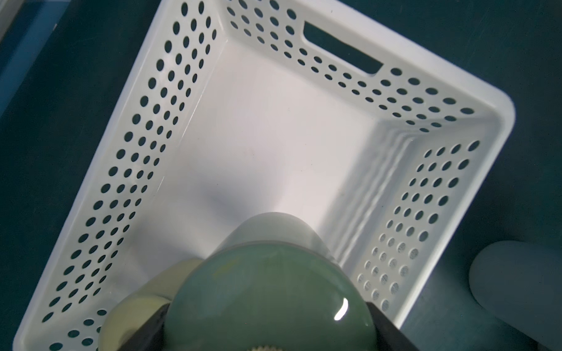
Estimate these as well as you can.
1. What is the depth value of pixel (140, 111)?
162 mm
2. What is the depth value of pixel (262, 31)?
198 mm
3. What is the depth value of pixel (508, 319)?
196 mm
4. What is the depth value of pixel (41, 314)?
150 mm
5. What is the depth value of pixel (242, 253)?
67 mm
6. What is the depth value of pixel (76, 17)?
232 mm
